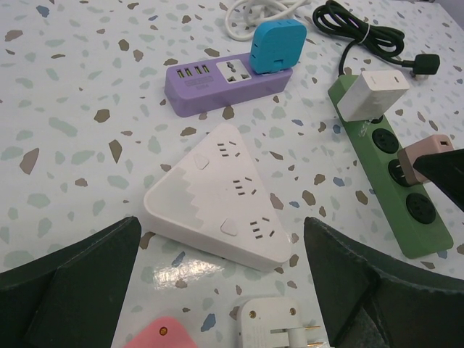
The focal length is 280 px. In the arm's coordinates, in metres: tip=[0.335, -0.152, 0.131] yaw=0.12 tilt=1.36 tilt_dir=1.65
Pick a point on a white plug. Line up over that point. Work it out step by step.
White plug: pixel (375, 90)
Where the gripper would land: (195, 268)
Error right in the picture ~ 0.169 m
Error up in the picture ~ 0.174 m
Picture right, in the arm's axes = (cos(yaw), sin(yaw)) = (cos(0.12), sin(0.12)) = (0.993, 0.120)
Picture up, in the arm's axes = (-sin(yaw), cos(yaw)) = (-0.120, 0.993)
Move = error right * picture right + error up * picture up = 0.169 * (0.993, 0.120) + 0.174 * (-0.120, 0.993) = (0.147, 0.193) m
New position = tip + move = (0.335, -0.152) + (0.147, 0.193) = (0.482, 0.041) m
Distance to move = sqrt(0.147**2 + 0.193**2) = 0.243 m
Lined up to begin with (within 0.02 m)? 0.243 >= 0.02, so no
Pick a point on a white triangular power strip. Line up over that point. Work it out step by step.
White triangular power strip: pixel (210, 204)
Where the gripper would land: (195, 268)
Error right in the picture ~ 0.004 m
Error up in the picture ~ 0.045 m
Picture right, in the arm's axes = (cos(yaw), sin(yaw)) = (cos(0.12), sin(0.12)) = (0.993, 0.120)
Picture up, in the arm's axes = (-sin(yaw), cos(yaw)) = (-0.120, 0.993)
Move = error right * picture right + error up * picture up = 0.004 * (0.993, 0.120) + 0.045 * (-0.120, 0.993) = (-0.001, 0.045) m
New position = tip + move = (0.335, -0.152) + (-0.001, 0.045) = (0.334, -0.107) m
Distance to move = sqrt((-0.001)**2 + 0.045**2) = 0.045 m
Lined up to begin with (within 0.02 m)? 0.045 >= 0.02, so no
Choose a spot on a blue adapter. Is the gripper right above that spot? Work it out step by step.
Blue adapter: pixel (278, 39)
Where the gripper would land: (195, 268)
Error right in the picture ~ 0.065 m
Error up in the picture ~ 0.232 m
Picture right, in the arm's axes = (cos(yaw), sin(yaw)) = (cos(0.12), sin(0.12)) = (0.993, 0.120)
Picture up, in the arm's axes = (-sin(yaw), cos(yaw)) = (-0.120, 0.993)
Move = error right * picture right + error up * picture up = 0.065 * (0.993, 0.120) + 0.232 * (-0.120, 0.993) = (0.037, 0.238) m
New position = tip + move = (0.335, -0.152) + (0.037, 0.238) = (0.372, 0.086) m
Distance to move = sqrt(0.037**2 + 0.238**2) = 0.241 m
Lined up (within 0.02 m)? 0.241 >= 0.02, so no
